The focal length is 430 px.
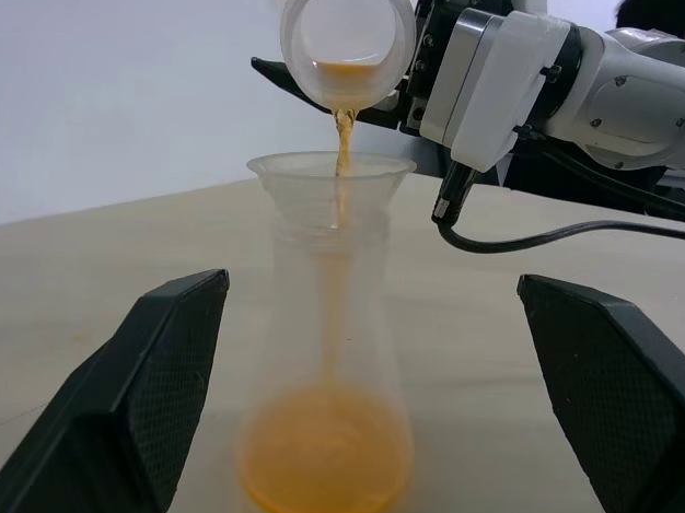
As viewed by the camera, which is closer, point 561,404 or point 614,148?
point 561,404

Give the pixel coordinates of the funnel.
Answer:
(332, 185)

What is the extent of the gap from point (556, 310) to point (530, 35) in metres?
0.094

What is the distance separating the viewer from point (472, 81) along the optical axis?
0.146 meters

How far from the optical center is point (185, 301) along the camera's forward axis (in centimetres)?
7.5

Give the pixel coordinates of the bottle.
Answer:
(325, 358)

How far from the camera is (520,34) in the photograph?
0.134m

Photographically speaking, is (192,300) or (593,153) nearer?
(192,300)

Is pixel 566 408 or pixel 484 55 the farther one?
pixel 484 55

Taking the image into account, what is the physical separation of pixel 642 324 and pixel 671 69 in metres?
0.172

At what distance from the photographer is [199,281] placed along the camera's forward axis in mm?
85

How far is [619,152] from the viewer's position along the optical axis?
200 mm

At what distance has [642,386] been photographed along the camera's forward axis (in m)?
0.062

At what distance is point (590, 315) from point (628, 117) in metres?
0.153

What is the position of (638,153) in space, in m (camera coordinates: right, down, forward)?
(0.139, -0.049, 0.200)

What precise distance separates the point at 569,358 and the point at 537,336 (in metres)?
0.015

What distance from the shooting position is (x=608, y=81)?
0.170 m

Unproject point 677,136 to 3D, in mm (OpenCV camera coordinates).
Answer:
(153, -55, 194)

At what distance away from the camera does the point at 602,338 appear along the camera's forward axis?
0.071m
